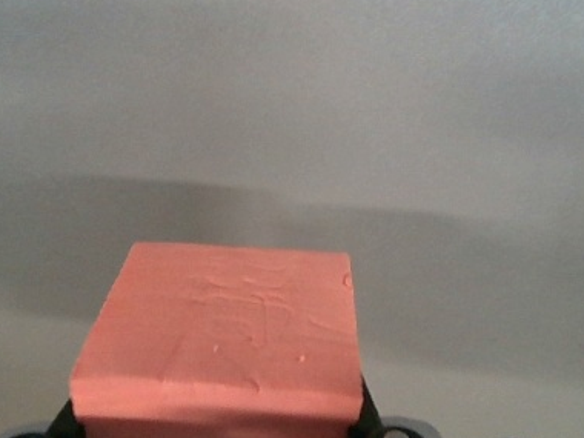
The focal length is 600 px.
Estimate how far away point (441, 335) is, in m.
0.266
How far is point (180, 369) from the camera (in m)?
0.121
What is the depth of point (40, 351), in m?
0.287
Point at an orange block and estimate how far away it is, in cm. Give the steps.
Location: (215, 383)
Endpoints: (71, 386), (360, 386)
Size in pixels = 360 - 71 = 289 px
Physical size ~ 5.8 cm
Distance from the camera = focal length * physical size / size in pixels = 600 * 5.8 / 289 = 12.0 cm
